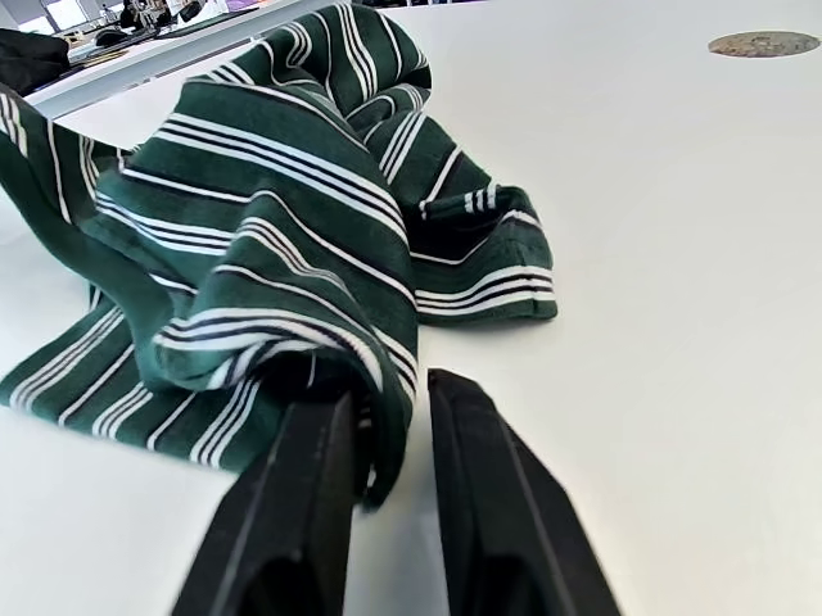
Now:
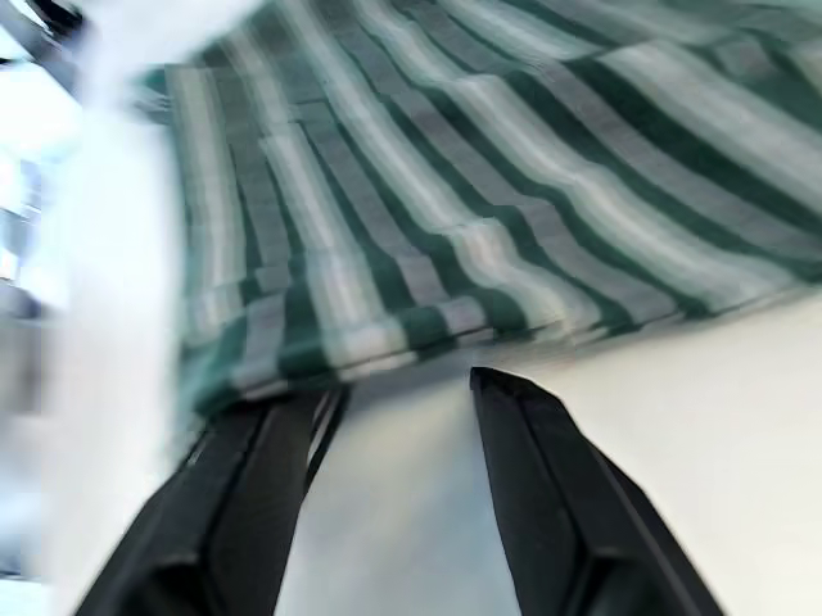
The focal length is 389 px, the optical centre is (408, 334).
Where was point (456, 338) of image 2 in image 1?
moved
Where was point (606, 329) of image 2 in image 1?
moved
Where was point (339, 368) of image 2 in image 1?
moved
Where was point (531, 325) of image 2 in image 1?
moved
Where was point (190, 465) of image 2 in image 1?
on the gripper
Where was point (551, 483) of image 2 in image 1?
on the gripper
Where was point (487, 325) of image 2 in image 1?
moved
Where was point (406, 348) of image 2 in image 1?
moved
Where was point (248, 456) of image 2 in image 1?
on the gripper
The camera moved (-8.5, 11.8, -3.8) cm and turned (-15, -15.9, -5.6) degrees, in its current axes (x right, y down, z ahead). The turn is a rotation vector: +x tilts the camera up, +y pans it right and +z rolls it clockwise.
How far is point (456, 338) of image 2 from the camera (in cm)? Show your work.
In image 1: it moved, so can't triangulate
Depth ≈ 8.6 cm
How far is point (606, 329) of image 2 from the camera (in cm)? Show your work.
In image 1: it moved, so can't triangulate
Depth ≈ 9.3 cm
